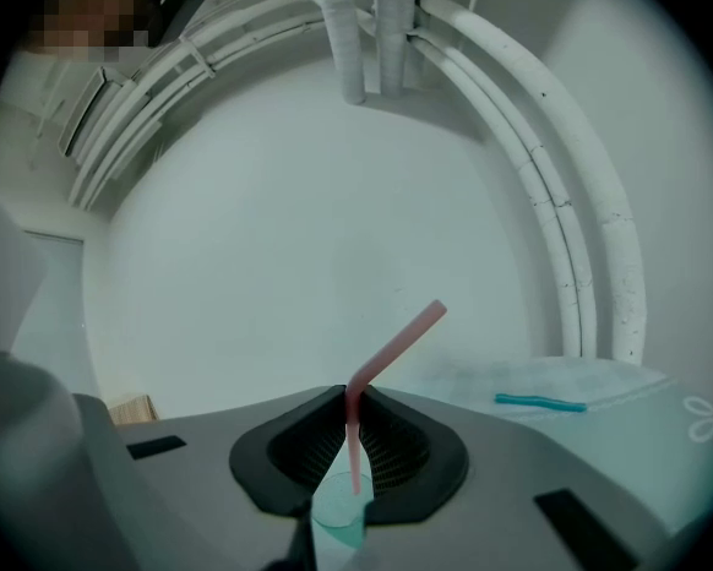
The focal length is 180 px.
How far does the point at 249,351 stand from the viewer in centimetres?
73.2

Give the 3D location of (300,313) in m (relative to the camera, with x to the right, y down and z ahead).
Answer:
(-0.223, 0.109, 0.716)

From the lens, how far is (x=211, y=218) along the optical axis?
79.9cm

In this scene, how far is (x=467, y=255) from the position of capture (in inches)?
25.63

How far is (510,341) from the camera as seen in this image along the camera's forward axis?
0.598 m

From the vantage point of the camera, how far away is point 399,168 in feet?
2.313

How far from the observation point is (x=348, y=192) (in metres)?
0.725

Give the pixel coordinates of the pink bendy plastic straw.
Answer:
(391, 347)

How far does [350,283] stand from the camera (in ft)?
2.313

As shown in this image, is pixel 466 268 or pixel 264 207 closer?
pixel 466 268

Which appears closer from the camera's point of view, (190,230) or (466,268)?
(466,268)

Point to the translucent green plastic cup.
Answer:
[341, 509]

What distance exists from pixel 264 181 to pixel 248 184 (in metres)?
0.095

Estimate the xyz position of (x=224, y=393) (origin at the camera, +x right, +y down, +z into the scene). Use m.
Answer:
(-0.679, 0.553, 0.742)

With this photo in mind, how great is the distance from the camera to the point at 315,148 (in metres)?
0.754

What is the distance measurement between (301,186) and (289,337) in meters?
0.650

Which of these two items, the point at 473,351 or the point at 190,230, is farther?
the point at 190,230

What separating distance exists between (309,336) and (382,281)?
1.183 feet

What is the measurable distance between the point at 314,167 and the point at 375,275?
1.836 ft
